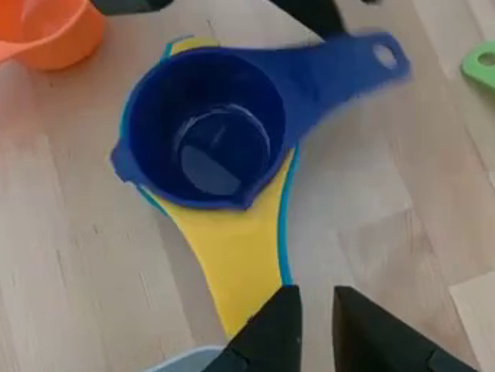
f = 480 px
* **the yellow cup near (240, 257) approach depth from fingertips:** 0.09 m
* **the yellow cup near (240, 257) left or right of hand:** left
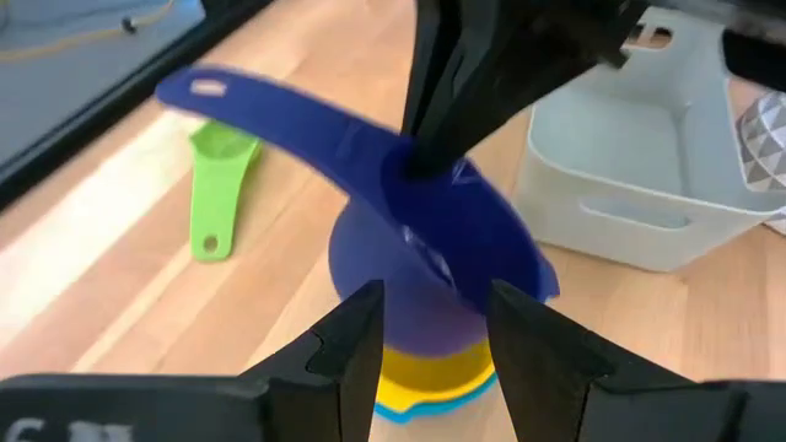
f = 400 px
* **the yellow cup near (425, 368) approach depth from fingertips:** 0.05 m
